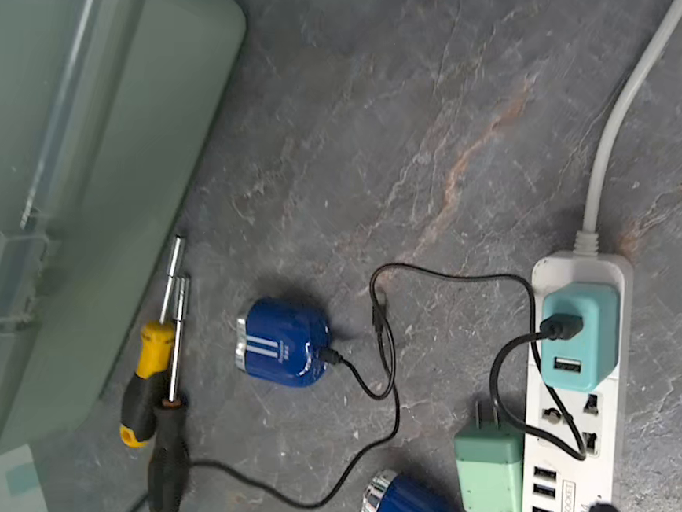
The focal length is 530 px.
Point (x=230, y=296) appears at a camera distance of 18 inches.
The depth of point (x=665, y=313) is 10 inches.
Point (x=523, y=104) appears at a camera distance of 12 inches.
